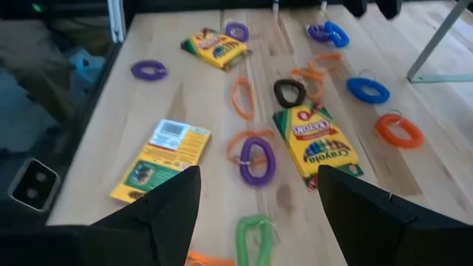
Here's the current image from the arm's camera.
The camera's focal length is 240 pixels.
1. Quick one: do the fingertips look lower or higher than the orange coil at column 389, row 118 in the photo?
lower
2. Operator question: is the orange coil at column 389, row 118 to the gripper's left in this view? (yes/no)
no
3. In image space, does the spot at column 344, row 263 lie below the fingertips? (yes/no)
yes
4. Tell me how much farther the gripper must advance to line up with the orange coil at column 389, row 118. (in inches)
8 inches
